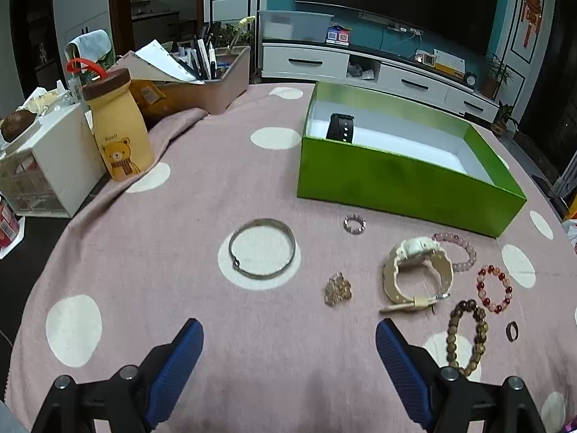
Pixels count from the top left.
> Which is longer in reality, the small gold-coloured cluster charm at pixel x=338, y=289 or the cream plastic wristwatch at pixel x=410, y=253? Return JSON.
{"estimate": "cream plastic wristwatch"}
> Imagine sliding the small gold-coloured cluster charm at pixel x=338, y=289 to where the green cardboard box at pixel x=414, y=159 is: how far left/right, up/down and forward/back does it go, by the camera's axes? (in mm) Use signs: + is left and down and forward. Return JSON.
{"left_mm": -77, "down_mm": -116, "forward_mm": 2}
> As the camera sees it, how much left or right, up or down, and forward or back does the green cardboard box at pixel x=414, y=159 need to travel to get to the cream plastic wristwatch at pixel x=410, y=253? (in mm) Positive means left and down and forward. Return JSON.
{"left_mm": 18, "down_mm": 87, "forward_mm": -15}
